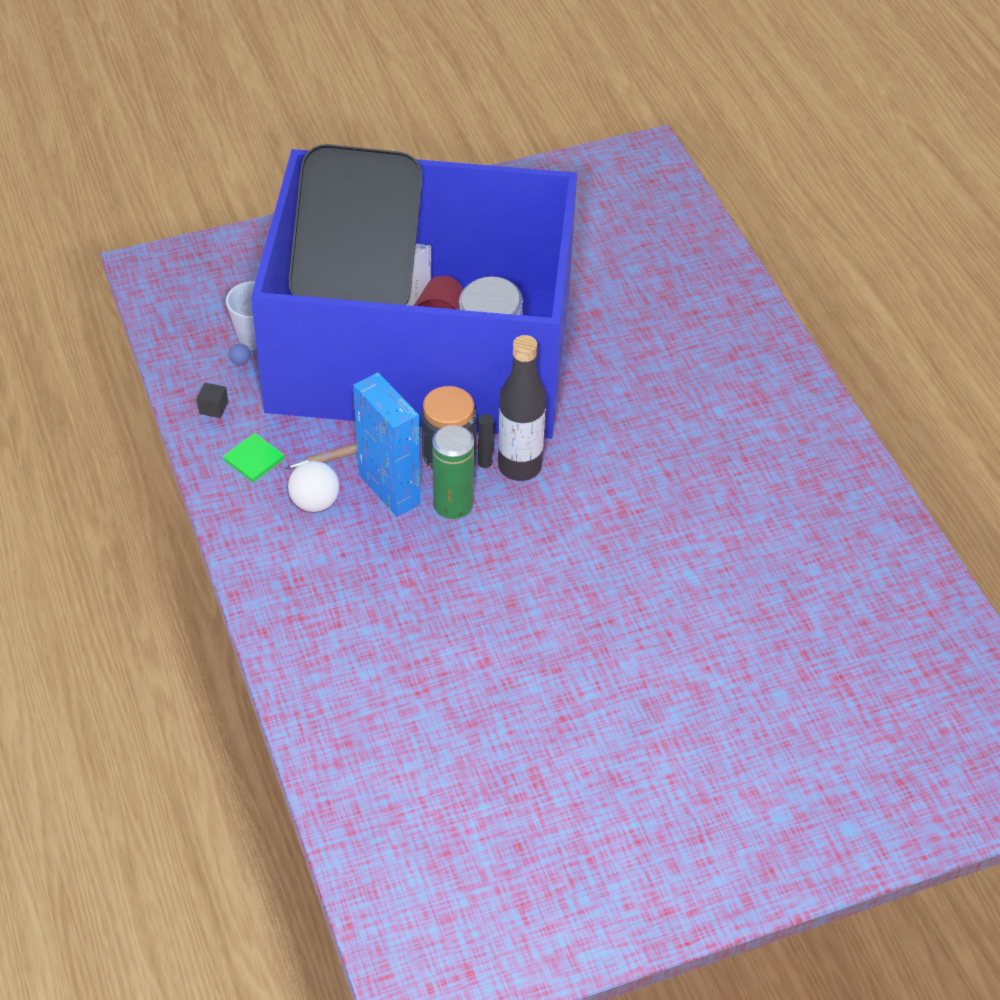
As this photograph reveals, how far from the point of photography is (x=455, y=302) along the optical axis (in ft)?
8.25

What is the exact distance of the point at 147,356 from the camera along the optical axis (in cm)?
262.3

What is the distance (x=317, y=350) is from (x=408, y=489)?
224mm

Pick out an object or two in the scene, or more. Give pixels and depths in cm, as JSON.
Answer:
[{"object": "bottle", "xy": [522, 415], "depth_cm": 238.8}, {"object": "cylinder", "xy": [485, 441], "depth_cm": 245.9}]

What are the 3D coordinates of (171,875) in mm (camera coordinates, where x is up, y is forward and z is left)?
(-565, 2786, 495)

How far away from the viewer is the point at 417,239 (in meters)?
2.67

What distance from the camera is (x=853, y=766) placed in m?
2.21

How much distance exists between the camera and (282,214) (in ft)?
8.20

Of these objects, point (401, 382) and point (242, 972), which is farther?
point (242, 972)

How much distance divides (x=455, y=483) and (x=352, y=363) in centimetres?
22.8

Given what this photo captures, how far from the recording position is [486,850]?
212.7 centimetres

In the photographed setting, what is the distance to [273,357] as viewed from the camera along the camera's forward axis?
2.47 m

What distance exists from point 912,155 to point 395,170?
177.2cm

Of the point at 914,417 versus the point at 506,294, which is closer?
the point at 506,294

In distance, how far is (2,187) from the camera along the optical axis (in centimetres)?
378.1

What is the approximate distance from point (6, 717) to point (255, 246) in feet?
2.83

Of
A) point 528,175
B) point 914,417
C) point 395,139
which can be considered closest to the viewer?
point 528,175

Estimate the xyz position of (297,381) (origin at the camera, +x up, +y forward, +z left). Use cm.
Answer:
(16.0, 250.2, 27.4)
